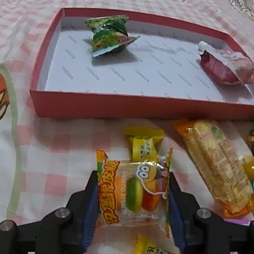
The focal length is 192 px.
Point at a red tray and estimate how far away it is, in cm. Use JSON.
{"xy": [154, 104], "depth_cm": 15.1}
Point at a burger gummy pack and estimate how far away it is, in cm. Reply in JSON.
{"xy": [134, 189], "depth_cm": 10.0}
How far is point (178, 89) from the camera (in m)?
0.206
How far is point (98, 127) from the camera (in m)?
0.164
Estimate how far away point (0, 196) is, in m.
0.116
